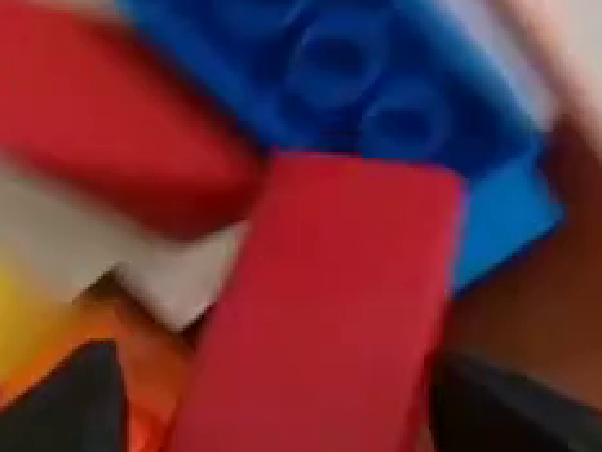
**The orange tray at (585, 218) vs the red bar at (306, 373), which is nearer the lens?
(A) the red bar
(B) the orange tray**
A

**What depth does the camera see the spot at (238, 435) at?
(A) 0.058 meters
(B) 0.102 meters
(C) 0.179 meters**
B

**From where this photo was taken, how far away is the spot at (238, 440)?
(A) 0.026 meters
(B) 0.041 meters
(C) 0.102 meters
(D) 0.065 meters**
C

